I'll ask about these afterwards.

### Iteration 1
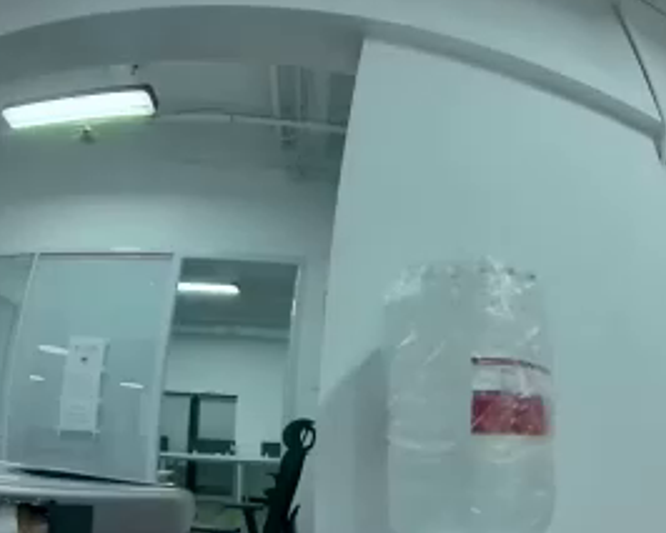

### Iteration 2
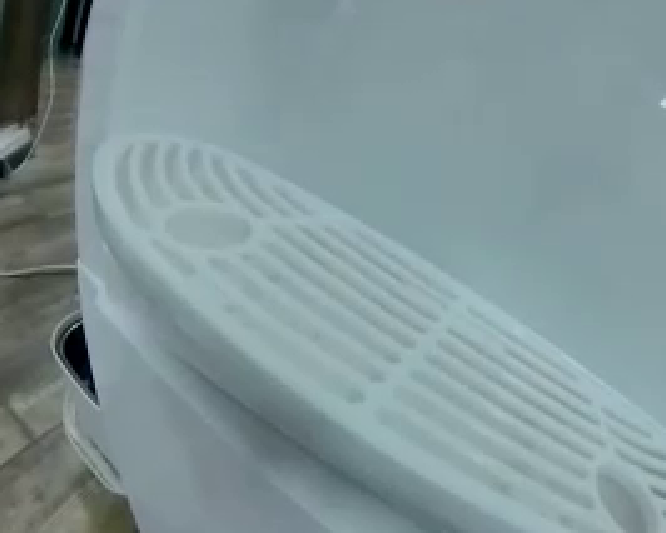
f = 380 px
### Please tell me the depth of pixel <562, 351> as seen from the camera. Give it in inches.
3.4

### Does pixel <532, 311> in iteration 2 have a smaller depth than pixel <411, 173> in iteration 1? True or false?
true

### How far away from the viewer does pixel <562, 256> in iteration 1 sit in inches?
31.1

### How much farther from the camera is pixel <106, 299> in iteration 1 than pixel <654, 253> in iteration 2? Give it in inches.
108.5

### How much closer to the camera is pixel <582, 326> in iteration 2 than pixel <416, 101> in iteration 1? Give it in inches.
34.5

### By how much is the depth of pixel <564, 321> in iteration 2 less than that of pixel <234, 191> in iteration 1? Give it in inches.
111.6

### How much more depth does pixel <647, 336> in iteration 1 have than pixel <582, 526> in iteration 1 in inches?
7.1

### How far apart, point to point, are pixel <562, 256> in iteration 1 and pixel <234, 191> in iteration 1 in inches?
99.0

